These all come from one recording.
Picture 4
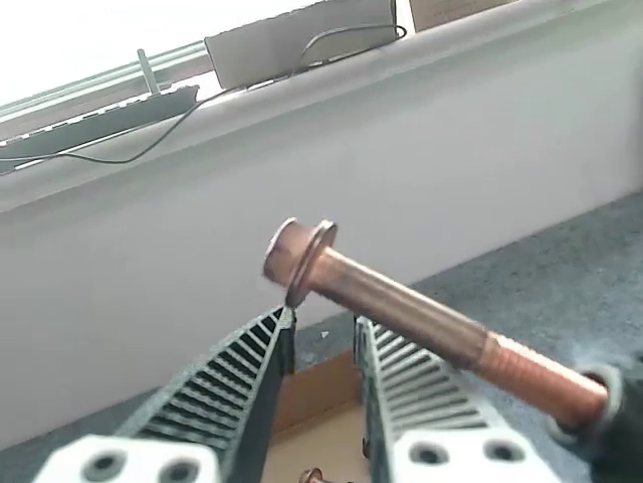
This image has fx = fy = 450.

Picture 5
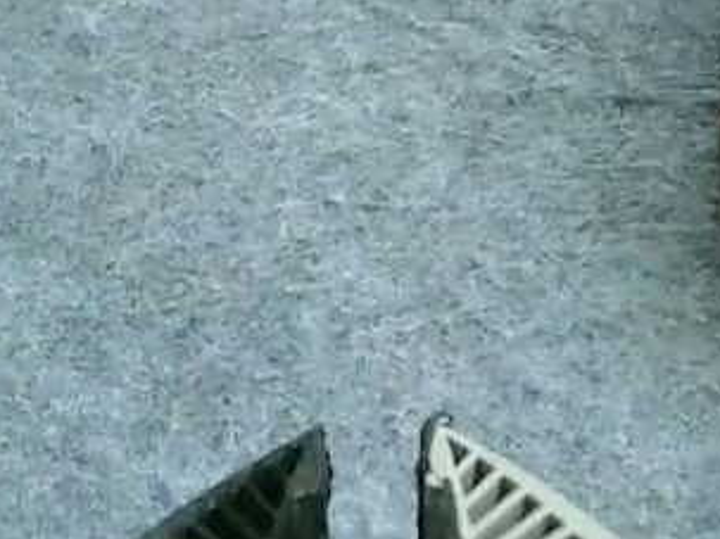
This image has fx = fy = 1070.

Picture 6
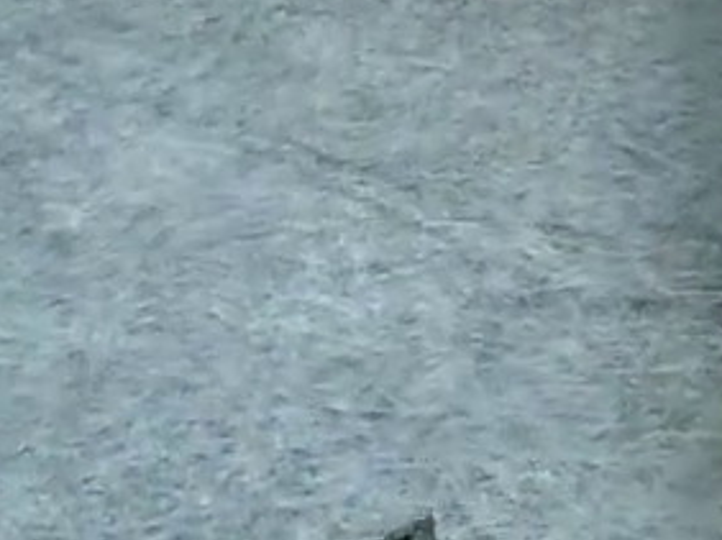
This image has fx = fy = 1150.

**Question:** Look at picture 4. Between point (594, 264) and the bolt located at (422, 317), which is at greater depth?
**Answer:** Point (594, 264)

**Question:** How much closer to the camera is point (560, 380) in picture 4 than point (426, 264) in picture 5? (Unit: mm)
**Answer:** 117 mm

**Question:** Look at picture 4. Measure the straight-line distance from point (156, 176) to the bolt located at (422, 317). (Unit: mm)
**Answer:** ~407 mm

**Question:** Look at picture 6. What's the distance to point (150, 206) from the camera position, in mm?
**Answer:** ~240 mm

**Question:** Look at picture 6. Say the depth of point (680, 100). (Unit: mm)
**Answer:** ~238 mm

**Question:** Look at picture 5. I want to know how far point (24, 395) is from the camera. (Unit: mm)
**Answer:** ~202 mm

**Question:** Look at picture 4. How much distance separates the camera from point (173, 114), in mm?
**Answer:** ~417 mm

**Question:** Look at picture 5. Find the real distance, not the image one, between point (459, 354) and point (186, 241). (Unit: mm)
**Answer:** ~58 mm

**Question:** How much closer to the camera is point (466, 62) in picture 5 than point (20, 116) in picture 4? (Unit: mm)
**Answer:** 551 mm

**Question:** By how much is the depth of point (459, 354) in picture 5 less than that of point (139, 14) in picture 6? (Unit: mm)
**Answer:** 70 mm

